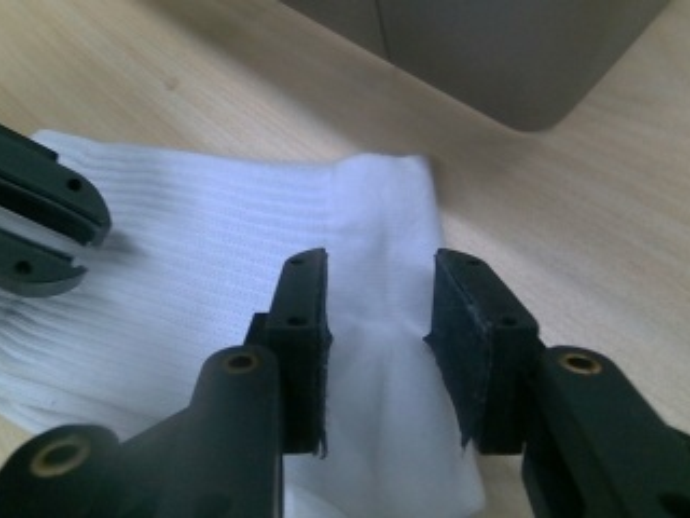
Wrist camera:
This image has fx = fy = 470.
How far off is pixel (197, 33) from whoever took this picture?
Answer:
17.8 centimetres.
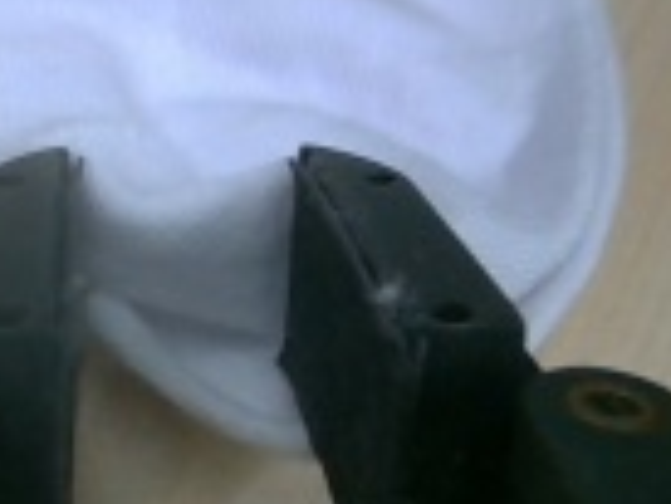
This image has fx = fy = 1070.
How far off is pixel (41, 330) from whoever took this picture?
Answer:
6.7 centimetres.
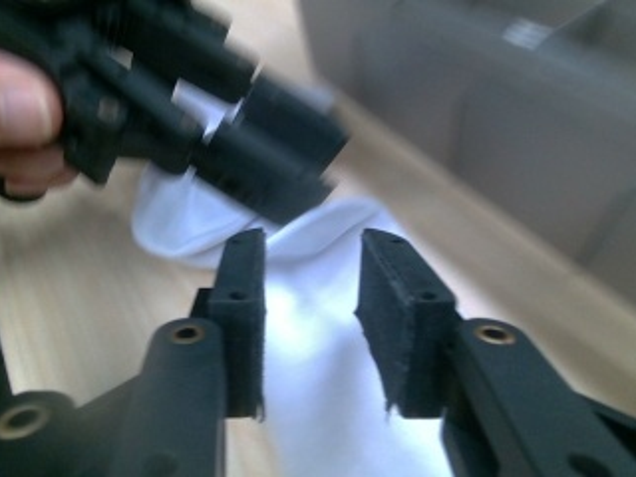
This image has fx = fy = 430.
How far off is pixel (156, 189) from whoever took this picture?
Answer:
21.1 centimetres.
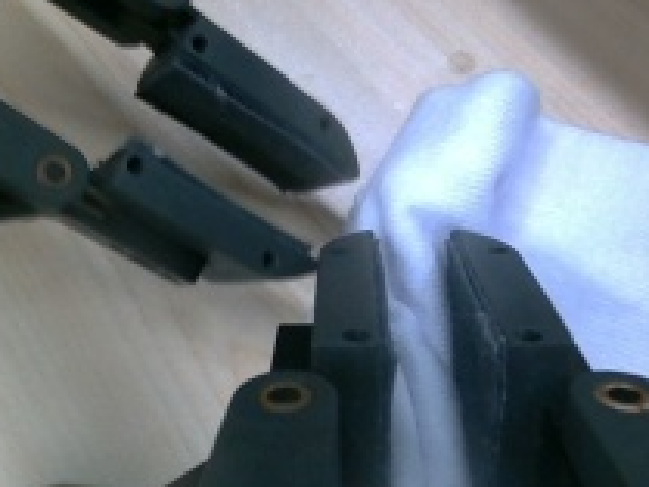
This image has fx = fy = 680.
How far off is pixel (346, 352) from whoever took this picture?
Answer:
6.9 centimetres.
